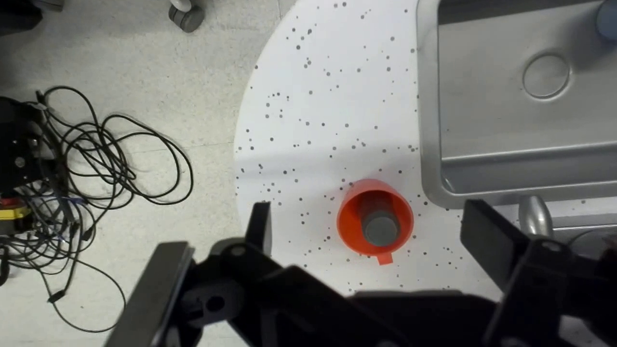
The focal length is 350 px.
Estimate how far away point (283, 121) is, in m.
0.297
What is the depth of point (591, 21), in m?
0.308
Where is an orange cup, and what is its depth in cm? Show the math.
Position in the image: (371, 200)
Opposite edges: (343, 199), (405, 242)
Apparent size = √((405 - 343)² + (242 - 199)²) = 75 px
Real size ≈ 5.9 cm
Distance from the camera = focal length × real size / apparent size = 350 × 5.9 / 75 = 27.5 cm
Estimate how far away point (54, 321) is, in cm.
116.3
